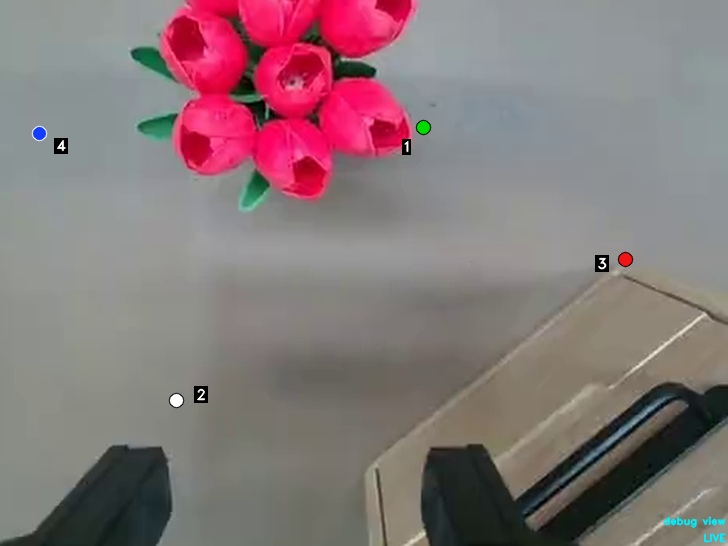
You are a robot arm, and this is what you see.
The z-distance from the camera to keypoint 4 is 554 mm.
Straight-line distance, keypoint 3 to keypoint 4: 581 mm.
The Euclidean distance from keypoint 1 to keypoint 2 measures 369 mm.
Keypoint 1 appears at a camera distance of 567 mm.
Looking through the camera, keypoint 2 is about 606 mm away.
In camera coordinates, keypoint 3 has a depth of 596 mm.
